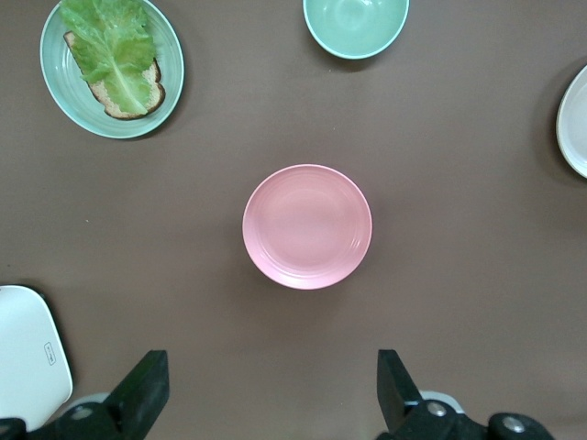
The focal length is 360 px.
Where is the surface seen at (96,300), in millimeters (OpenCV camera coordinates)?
(-338, 129, 598)

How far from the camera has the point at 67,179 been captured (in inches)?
21.70

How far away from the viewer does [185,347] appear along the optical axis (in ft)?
2.02

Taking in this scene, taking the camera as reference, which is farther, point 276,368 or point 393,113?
point 276,368

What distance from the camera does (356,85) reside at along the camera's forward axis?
1.694 ft

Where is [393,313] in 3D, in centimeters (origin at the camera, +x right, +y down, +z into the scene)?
(16.4, 15.0, 59.8)

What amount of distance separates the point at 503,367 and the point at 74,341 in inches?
29.68

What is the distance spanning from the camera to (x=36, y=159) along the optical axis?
0.55 metres

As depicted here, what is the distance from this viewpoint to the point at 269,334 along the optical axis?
609 millimetres

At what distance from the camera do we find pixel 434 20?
495 millimetres

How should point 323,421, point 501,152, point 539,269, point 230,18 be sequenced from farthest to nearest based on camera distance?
point 323,421 > point 539,269 > point 501,152 > point 230,18

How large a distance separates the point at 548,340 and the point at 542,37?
486mm

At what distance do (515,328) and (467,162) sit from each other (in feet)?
0.99

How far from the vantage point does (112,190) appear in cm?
55.5

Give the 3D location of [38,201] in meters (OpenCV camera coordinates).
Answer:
(-0.409, -0.036, 0.559)

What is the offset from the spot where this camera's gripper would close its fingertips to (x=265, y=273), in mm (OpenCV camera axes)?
(-38, 15, 394)

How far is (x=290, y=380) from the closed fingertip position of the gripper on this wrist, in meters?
0.51

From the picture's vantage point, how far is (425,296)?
23.26 inches

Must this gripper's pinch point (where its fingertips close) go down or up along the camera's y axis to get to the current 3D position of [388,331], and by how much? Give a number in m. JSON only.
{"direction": "down", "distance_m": 0.121}

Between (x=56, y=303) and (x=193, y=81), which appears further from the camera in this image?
(x=56, y=303)

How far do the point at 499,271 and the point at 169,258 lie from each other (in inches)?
21.32

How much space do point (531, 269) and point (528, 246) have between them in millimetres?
42

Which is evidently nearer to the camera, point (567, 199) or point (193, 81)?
point (193, 81)

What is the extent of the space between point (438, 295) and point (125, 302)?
527 millimetres

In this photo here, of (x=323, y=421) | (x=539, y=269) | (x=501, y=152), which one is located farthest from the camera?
(x=323, y=421)

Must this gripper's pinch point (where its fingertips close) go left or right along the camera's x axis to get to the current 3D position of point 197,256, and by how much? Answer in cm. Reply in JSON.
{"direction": "left", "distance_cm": 15.0}

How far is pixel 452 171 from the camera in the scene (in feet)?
1.78
